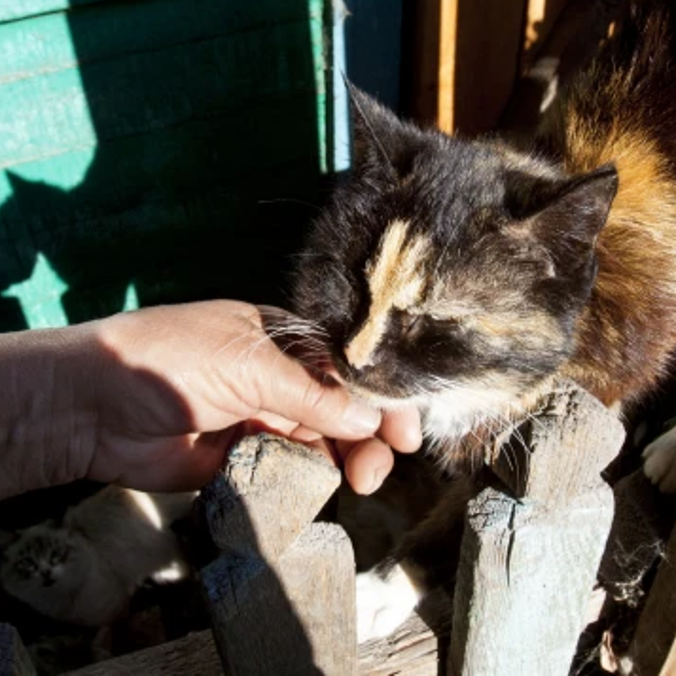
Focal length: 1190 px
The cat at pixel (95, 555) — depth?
30.1 in.
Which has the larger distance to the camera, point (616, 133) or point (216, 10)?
Point (216, 10).
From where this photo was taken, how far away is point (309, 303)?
20.7 in.
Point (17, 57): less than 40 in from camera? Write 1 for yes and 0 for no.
1
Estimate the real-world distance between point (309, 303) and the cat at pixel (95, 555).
12.8 in.
